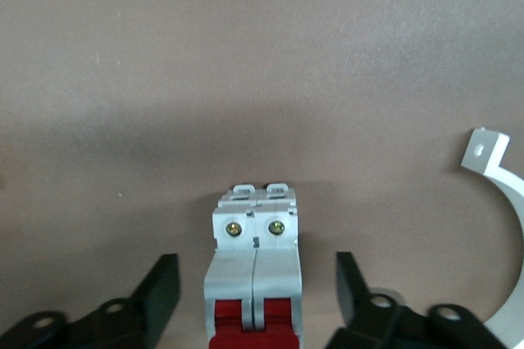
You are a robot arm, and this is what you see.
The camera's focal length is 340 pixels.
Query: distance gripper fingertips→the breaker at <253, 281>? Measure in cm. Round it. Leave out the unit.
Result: 4
